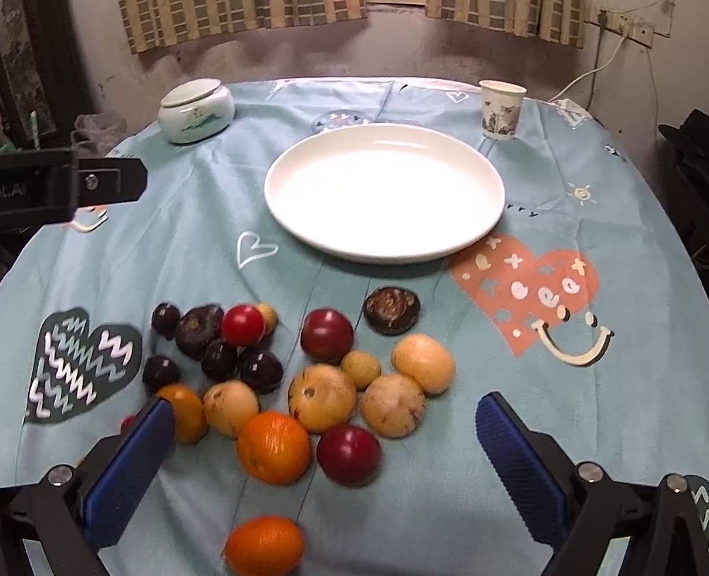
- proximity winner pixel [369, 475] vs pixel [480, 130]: Pixel [369, 475]
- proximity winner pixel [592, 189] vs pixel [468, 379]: Pixel [468, 379]
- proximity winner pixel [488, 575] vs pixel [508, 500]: Pixel [488, 575]
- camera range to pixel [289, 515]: 18.9 cm
